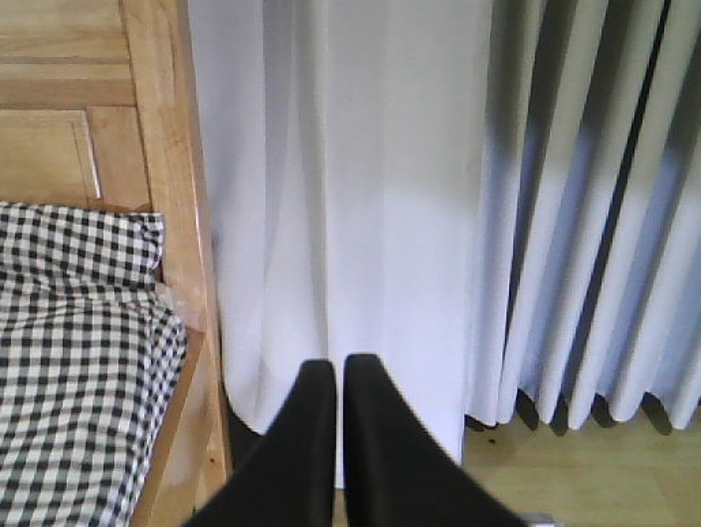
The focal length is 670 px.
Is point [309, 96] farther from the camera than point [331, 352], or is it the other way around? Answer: My answer is point [331, 352].
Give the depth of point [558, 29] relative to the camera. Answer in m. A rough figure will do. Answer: It's about 1.01 m away.
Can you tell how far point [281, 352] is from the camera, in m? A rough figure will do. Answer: I'd say 1.07 m.
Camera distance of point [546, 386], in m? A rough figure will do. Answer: Roughly 1.34 m from the viewpoint.
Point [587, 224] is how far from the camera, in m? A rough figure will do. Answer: It's 1.15 m away.
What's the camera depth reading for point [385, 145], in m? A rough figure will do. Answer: It's about 0.97 m away.
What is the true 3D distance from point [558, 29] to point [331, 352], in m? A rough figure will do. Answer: That's roughly 0.60 m.
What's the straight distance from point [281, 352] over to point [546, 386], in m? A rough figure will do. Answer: Somewhere around 0.57 m.
